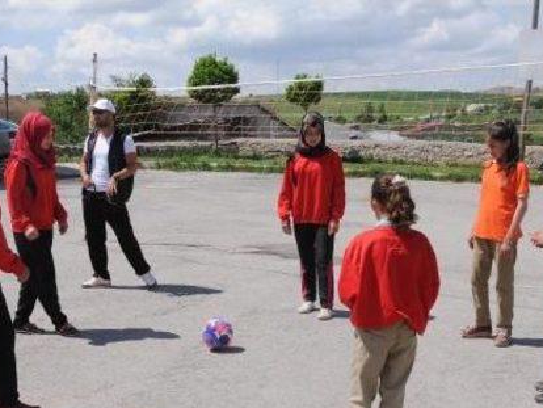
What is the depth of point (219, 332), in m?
6.75
